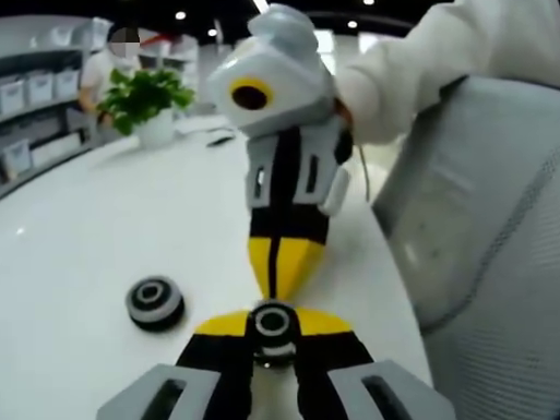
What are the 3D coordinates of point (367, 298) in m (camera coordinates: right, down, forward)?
(0.065, 0.066, 0.155)

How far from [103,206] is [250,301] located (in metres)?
0.312

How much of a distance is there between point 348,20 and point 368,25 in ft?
1.728

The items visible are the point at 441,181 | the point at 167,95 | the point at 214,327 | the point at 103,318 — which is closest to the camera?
the point at 214,327

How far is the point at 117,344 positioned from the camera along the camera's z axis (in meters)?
0.110

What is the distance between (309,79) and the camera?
11.5 cm

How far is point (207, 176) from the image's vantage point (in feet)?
1.299

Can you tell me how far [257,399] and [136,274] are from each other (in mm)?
150

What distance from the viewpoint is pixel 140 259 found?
0.638 ft

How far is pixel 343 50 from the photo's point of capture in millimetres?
4083

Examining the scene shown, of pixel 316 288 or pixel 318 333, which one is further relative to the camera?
pixel 316 288

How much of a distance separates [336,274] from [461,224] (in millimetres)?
123

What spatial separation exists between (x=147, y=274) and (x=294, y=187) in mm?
148

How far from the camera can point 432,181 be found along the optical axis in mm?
209

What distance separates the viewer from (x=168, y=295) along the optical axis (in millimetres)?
136

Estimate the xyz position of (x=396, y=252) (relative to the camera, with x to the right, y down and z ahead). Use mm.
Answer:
(131, 48, 234)

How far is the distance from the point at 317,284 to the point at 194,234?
0.139m

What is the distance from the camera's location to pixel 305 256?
13.6cm

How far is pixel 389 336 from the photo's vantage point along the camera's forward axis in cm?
12.3

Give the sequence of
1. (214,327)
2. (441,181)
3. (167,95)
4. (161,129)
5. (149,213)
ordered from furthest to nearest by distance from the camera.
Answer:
(161,129) → (167,95) → (149,213) → (441,181) → (214,327)

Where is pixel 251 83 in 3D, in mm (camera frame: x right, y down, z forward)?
(-16, -73, 118)

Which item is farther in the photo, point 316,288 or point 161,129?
point 161,129

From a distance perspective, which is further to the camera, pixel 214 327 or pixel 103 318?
pixel 103 318
